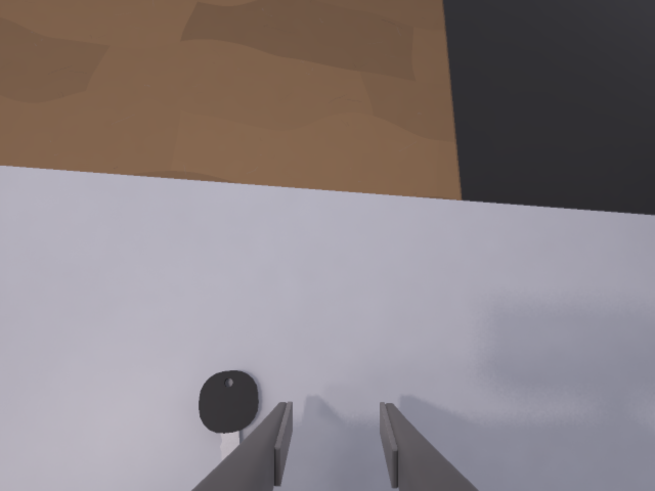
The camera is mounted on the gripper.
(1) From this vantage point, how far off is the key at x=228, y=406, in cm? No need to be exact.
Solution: 18 cm from the camera.
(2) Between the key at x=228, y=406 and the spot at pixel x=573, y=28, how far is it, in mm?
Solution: That's roughly 1765 mm.
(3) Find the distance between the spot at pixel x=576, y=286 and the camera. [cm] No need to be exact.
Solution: Depth: 22 cm.
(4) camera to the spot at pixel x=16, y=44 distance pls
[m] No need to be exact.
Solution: Maybe 0.25 m.
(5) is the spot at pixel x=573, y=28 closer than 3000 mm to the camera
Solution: Yes
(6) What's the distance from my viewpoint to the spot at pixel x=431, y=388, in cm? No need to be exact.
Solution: Around 19 cm.
